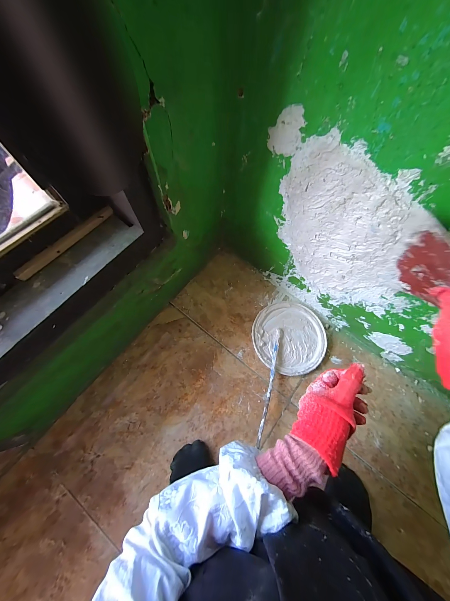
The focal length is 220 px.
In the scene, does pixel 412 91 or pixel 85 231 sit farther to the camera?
pixel 85 231

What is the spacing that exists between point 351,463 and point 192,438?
13.19 inches

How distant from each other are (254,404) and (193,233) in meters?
0.40

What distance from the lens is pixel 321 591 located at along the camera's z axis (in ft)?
0.47

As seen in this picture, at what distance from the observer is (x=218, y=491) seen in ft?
0.82

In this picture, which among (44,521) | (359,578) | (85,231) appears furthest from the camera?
(44,521)

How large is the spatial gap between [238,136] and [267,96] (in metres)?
0.07

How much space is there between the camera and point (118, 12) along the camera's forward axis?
6.80 inches

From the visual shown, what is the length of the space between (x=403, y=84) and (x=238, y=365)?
0.50 metres

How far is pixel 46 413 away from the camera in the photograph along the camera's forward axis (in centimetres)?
43.6

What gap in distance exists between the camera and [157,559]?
21.4cm

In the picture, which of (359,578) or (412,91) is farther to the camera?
(412,91)

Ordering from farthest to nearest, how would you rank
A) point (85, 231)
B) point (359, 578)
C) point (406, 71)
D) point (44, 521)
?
1. point (44, 521)
2. point (85, 231)
3. point (406, 71)
4. point (359, 578)

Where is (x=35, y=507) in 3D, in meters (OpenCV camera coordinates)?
(-0.358, 0.390, 0.417)

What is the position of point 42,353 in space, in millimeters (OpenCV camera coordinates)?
(-286, 84, 347)

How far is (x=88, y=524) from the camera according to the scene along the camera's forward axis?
413 mm

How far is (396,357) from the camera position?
51.7cm

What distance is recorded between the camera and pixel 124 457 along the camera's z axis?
0.45m

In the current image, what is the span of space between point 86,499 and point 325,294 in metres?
0.64

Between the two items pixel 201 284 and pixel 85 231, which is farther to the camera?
pixel 201 284

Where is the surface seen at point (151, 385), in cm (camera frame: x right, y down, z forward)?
(-16.5, 19.2, 49.9)

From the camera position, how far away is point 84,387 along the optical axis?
492 millimetres

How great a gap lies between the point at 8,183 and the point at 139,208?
578 millimetres
